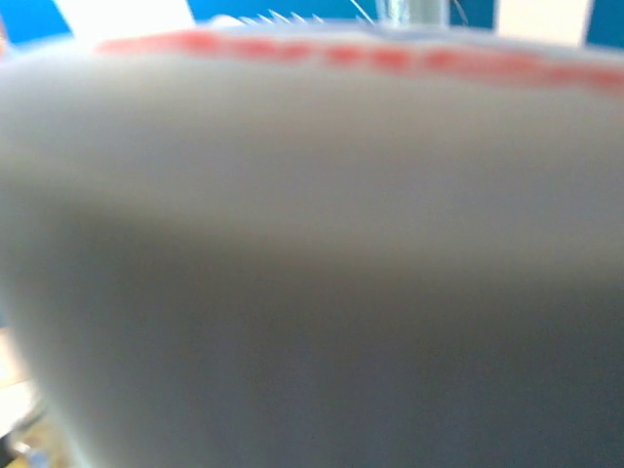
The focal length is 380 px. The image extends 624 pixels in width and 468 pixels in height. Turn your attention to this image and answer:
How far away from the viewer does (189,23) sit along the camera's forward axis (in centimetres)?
43.5

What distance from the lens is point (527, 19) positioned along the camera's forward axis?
33.4 cm

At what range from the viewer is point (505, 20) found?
35.9cm

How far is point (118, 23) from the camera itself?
0.423 metres

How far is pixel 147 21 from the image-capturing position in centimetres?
42.5
